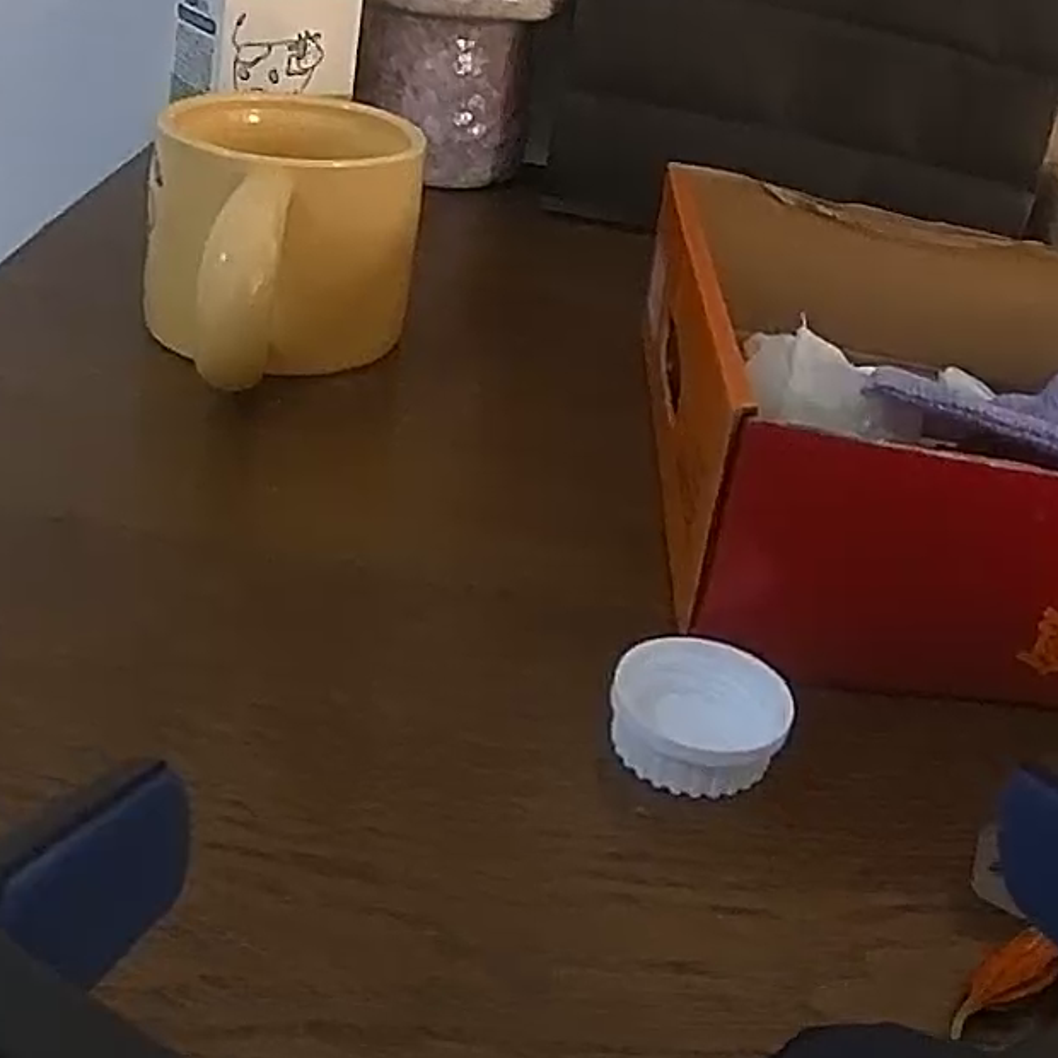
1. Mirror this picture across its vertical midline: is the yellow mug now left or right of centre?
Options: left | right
right
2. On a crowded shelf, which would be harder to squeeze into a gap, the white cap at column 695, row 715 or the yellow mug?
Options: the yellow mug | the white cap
the yellow mug
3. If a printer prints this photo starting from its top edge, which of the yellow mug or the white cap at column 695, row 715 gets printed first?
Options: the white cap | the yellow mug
the yellow mug
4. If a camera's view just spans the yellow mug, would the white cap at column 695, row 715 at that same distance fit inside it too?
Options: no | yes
yes
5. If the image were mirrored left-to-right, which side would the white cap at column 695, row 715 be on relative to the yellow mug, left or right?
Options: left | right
left
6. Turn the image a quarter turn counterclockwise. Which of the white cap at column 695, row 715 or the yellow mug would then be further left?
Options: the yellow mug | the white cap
the yellow mug
